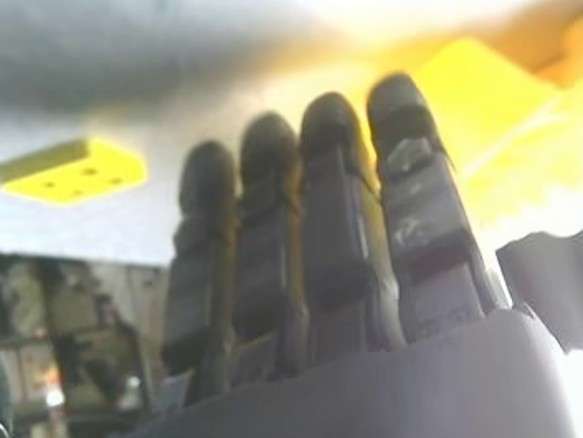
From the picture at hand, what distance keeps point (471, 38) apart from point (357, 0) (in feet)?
0.178

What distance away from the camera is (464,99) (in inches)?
6.80

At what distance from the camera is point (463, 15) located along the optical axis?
0.171 metres

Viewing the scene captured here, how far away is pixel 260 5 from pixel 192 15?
0.055 feet

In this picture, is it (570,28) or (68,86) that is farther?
(570,28)

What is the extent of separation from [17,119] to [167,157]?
0.068 metres

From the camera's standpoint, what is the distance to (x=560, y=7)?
0.594ft

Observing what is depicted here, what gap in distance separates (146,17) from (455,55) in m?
0.097

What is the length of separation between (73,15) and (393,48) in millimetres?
97

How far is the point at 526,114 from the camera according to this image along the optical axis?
0.542ft

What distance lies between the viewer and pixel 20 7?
0.117 metres

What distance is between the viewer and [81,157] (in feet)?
0.610

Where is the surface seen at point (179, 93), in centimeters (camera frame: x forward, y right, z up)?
(17.2, -3.5, 3.8)

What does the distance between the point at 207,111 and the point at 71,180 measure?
0.189 ft

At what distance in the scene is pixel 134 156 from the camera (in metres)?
0.211

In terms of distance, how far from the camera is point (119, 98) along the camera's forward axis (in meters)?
0.165

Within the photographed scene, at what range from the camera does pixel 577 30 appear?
0.627ft

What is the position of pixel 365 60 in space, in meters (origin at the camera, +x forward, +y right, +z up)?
(0.183, 0.023, 0.049)

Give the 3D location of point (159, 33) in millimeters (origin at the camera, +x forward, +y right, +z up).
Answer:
(140, -33, 45)

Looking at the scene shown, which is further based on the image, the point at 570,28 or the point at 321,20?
the point at 570,28
